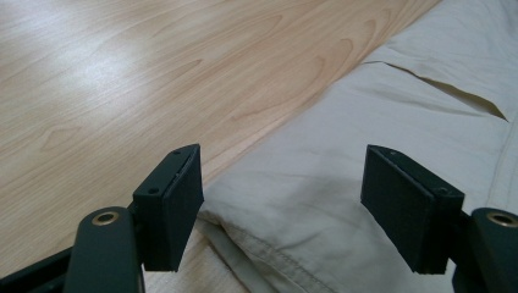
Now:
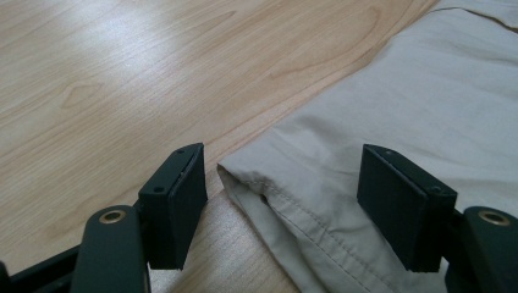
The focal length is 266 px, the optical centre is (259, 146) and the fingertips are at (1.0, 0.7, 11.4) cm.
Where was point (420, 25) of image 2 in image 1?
[354, 73]
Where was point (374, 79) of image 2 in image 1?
[322, 115]
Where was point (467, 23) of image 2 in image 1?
[387, 74]
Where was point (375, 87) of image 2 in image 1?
[324, 120]
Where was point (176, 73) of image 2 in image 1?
[149, 117]
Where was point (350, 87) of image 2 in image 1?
[302, 122]
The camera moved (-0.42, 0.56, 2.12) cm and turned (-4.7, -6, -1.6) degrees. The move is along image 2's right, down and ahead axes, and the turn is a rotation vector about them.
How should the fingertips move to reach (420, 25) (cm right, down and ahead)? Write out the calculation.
Same point in image 1: (354, 73)
Lens distortion: small, but there's too little parallax to triangulate reliably
Depth ≈ 14.7 cm
Right of the camera ≈ 9.0 cm
Down from the camera ≈ -6.8 cm
From the fingertips = (right, down, depth) − fingertips = (9.0, -6.8, 14.7) − (1.0, 0.7, 11.4) = (8.0, -7.5, 3.3) cm
Between the fingers? no
